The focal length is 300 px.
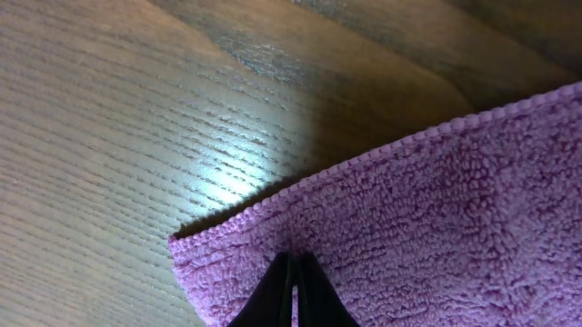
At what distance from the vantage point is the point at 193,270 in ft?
0.326

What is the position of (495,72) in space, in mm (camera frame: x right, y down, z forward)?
(50, -23, 72)

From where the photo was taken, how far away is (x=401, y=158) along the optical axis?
3.10 inches

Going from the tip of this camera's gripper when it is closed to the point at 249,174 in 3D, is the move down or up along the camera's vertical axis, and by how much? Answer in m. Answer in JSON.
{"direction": "up", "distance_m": 0.031}

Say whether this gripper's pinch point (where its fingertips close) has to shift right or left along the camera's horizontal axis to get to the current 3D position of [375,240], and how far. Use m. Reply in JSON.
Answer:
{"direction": "right", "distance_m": 0.025}

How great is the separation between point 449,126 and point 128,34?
0.299 ft

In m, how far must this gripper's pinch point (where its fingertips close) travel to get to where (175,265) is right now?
0.040

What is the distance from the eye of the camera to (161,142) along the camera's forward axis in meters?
0.091

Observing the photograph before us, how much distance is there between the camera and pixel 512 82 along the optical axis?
0.236 feet

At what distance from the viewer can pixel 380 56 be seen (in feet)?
0.246

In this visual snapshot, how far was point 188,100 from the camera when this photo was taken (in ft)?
0.282

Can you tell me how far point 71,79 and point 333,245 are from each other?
95 mm

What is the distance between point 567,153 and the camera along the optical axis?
7.3 cm

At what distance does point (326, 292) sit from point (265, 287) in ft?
0.046

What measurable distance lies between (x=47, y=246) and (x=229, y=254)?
0.074 meters

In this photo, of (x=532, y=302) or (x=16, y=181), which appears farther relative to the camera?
(x=16, y=181)

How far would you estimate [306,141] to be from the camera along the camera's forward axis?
84 mm

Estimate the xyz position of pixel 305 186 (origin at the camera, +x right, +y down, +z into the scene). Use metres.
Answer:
(0.003, 0.006, 0.086)

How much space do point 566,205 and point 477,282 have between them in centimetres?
3.0

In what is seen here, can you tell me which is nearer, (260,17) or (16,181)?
(260,17)

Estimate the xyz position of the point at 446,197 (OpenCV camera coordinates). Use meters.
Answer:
(0.042, 0.009, 0.080)

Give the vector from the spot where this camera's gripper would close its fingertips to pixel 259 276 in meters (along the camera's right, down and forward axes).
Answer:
(-0.010, 0.003, 0.000)

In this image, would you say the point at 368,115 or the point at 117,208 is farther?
the point at 117,208

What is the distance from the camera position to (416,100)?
0.076 meters

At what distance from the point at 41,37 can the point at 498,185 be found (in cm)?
13.7
